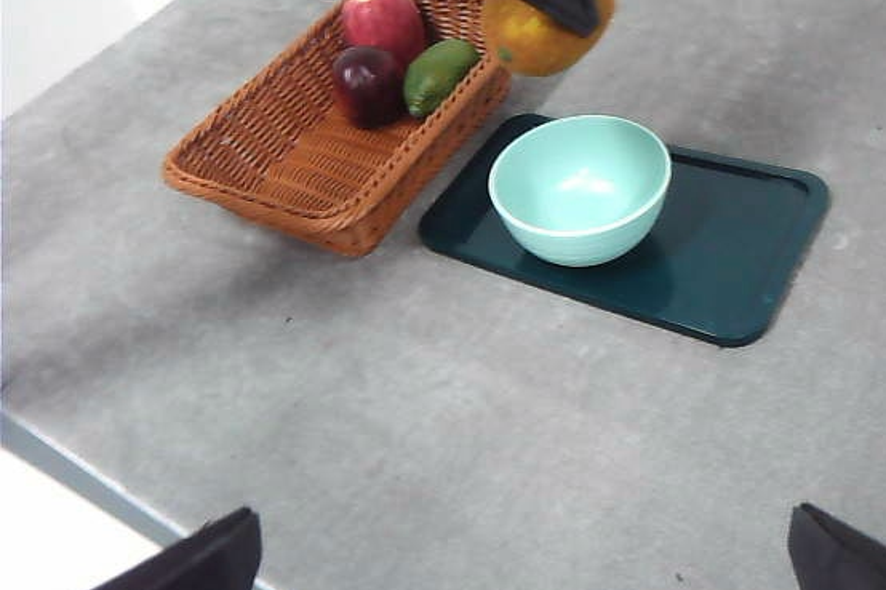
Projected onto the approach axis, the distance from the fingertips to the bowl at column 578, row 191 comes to 16.9 inches.
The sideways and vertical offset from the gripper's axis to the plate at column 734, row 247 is 5.6 inches to the right and 1.4 inches down.
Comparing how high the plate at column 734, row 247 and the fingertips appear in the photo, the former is higher.
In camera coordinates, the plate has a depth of 19.3 inches.
